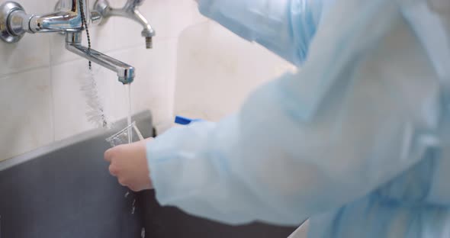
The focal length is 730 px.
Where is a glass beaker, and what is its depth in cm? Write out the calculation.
Position in the image: (124, 136)
Edge pixels: (108, 142), (139, 131)
Apparent size = √((139 - 108)² + (142 - 131)²) = 33 px
Physical size ≈ 6.4 cm
Distance from the camera = focal length · physical size / apparent size = 730 · 6.4 / 33 = 141.6 cm
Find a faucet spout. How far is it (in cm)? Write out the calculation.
Position in the image: (99, 58)
Edge pixels: (65, 37), (133, 78)
Apparent size = √((133 - 65)² + (78 - 37)²) = 79 px
Physical size ≈ 14.4 cm
Distance from the camera = focal length · physical size / apparent size = 730 · 14.4 / 79 = 133.1 cm
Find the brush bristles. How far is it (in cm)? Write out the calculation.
Position in the image: (94, 102)
Edge pixels: (86, 73), (101, 127)
Apparent size = √((101 - 86)² + (127 - 73)²) = 56 px
Physical size ≈ 11.2 cm
Distance from the camera = focal length · physical size / apparent size = 730 · 11.2 / 56 = 146.0 cm
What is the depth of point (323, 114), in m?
0.961
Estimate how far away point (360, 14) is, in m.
0.954
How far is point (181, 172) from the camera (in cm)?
102.0
